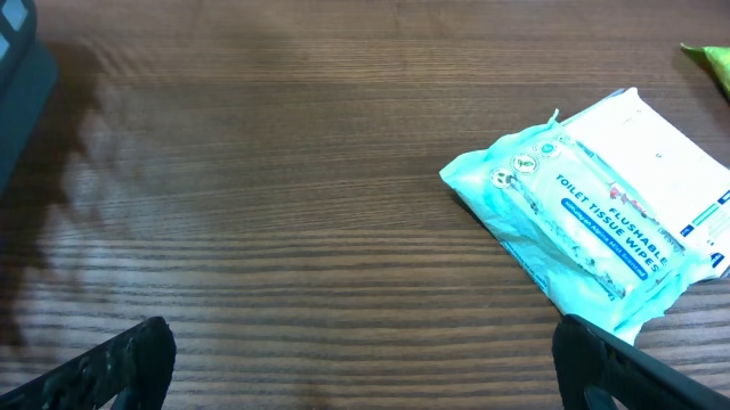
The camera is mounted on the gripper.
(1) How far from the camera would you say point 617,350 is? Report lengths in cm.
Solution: The estimated depth of point 617,350 from the camera is 7.4 centimeters.
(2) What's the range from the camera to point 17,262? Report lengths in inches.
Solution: From the lens, point 17,262 is about 7.6 inches away.
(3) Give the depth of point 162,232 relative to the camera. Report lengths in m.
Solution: Measured from the camera, point 162,232 is 0.207 meters away.
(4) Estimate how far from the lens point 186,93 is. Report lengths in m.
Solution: Point 186,93 sits 0.258 meters from the camera.
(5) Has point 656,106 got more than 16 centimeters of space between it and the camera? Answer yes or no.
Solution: Yes.
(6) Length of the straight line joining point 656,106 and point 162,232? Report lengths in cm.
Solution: The 3D distance between point 656,106 and point 162,232 comes to 36.0 centimeters.
